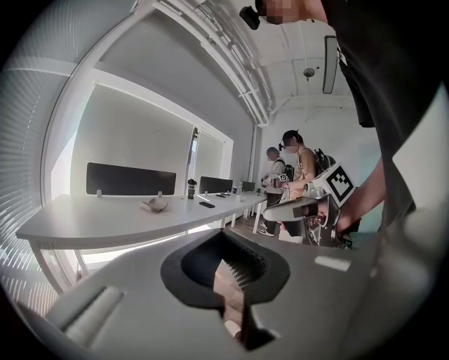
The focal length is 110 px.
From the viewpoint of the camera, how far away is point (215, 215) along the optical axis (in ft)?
2.475

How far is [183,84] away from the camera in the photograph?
3.538 ft

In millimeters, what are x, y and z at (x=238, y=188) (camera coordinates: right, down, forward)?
(287, 208, 2062)

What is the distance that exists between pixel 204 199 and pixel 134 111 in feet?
4.054

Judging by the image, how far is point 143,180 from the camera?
81.8cm

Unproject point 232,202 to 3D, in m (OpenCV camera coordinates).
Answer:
(0.107, 0.287, 1.246)

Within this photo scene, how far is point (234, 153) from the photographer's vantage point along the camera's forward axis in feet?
7.460

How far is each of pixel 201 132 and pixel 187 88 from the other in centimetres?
69.8

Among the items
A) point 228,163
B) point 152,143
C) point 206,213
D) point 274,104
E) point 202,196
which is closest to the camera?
point 206,213

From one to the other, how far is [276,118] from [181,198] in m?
3.999

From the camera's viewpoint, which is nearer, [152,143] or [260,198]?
[152,143]

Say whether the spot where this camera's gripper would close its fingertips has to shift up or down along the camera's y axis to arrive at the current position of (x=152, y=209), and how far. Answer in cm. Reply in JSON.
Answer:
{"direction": "down", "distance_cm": 13.7}

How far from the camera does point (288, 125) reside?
10.140ft

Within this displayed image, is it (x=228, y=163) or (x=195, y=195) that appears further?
(x=228, y=163)

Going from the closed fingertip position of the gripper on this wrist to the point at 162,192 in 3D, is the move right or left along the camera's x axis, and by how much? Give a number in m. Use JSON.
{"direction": "left", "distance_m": 0.628}

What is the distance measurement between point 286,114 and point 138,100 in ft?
13.657

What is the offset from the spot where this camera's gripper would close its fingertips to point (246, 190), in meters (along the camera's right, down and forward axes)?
(0.553, 0.255, 2.422)

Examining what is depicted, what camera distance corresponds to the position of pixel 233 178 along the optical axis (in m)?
2.293

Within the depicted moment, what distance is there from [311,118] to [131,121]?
14.925 ft

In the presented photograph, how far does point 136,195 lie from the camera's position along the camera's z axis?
0.775 meters

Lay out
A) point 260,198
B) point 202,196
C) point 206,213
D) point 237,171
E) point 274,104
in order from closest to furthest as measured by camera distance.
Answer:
point 206,213 < point 202,196 < point 260,198 < point 237,171 < point 274,104

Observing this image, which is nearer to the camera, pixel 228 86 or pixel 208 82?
pixel 208 82

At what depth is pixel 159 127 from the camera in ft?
3.483

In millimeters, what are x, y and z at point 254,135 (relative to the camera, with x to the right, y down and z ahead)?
(1005, -1405, 3252)

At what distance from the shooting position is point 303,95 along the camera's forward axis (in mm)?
2409

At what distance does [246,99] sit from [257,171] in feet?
7.132

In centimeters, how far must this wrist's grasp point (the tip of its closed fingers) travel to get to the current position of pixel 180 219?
57.1
